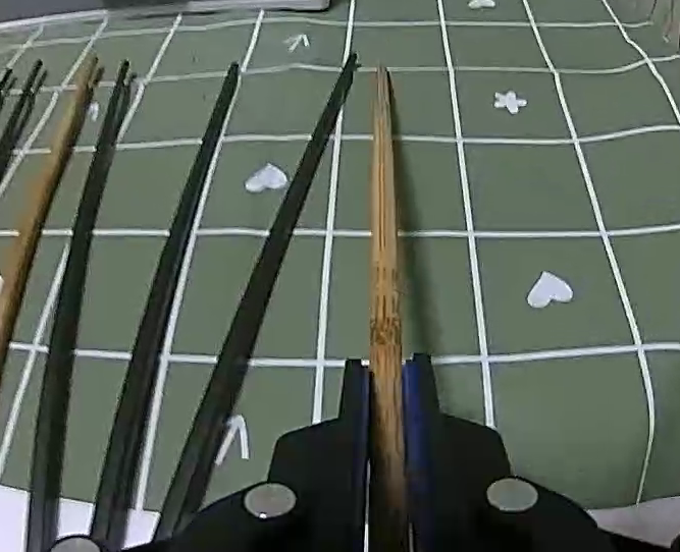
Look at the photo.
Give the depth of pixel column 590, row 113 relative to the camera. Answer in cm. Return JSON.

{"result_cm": 24.6}

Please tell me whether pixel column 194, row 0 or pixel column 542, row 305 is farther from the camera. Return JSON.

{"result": "pixel column 194, row 0"}

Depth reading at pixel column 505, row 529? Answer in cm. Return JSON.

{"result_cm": 7.6}

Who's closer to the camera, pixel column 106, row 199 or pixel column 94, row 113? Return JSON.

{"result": "pixel column 106, row 199"}

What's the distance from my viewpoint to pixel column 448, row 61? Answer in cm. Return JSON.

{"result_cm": 27.8}

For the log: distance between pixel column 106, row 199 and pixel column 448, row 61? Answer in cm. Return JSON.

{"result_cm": 16.5}

